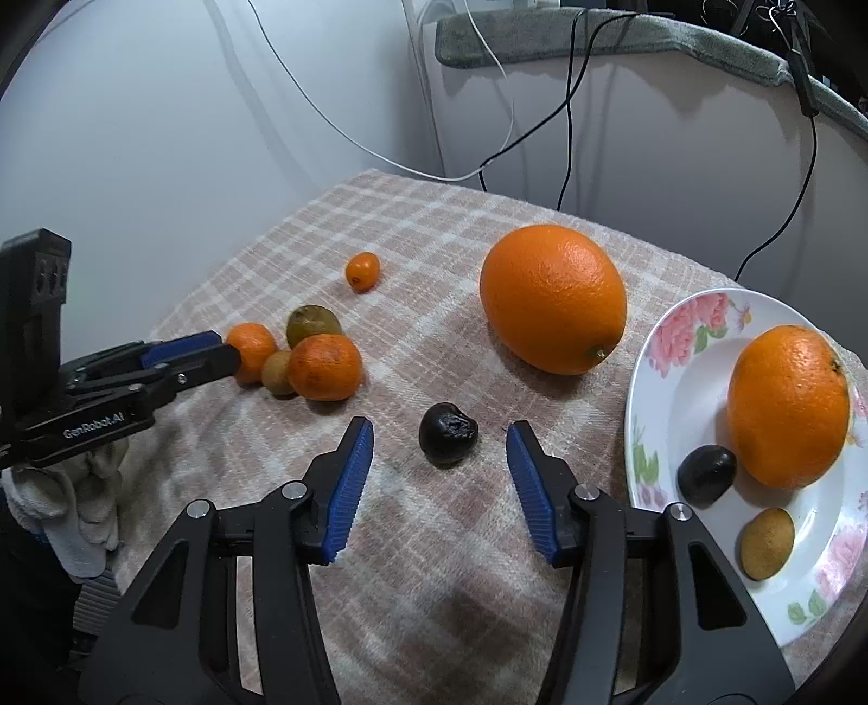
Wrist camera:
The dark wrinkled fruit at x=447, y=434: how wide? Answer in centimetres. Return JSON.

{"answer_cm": 2.4}

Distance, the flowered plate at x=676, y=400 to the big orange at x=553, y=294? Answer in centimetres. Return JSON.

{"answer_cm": 7.5}

